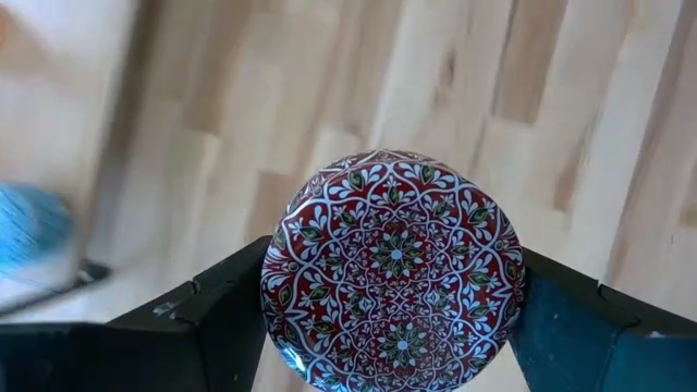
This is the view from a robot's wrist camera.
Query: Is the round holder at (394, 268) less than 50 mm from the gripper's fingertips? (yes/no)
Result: yes
